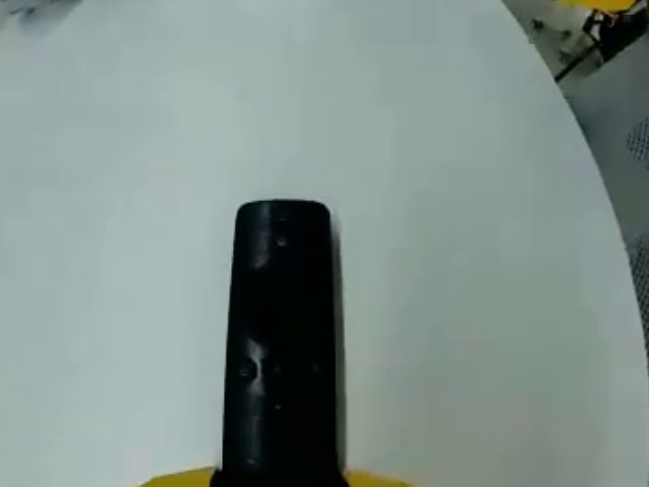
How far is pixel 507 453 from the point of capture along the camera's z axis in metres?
0.13

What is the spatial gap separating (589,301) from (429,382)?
99 mm

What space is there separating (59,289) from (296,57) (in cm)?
19.0

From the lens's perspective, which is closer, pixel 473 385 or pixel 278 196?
pixel 473 385

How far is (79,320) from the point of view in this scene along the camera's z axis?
0.458ft

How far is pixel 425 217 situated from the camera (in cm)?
17.3

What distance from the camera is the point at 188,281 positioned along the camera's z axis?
0.15 m

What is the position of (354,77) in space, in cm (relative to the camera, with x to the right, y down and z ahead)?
(2.0, -10.0, 21.7)

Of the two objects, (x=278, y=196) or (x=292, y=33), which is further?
(x=292, y=33)

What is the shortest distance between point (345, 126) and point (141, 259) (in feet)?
0.40

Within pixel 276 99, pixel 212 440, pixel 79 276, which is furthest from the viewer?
pixel 276 99

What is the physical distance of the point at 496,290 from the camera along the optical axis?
158 millimetres

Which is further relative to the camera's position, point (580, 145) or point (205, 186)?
point (580, 145)

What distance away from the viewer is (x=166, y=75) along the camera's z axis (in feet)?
0.70

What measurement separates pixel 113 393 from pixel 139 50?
23.0 centimetres

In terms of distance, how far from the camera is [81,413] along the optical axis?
0.398 feet

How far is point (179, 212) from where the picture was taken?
0.17m

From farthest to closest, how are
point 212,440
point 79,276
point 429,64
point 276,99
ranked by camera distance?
point 429,64 > point 276,99 > point 79,276 > point 212,440

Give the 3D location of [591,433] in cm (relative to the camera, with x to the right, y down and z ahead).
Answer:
(12.6, 8.1, 12.9)

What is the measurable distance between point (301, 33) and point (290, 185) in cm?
13.4

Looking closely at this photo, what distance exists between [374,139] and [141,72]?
0.520ft

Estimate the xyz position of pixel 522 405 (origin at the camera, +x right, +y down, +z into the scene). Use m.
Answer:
(0.084, 0.065, 0.135)

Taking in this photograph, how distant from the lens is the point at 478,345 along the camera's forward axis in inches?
5.77
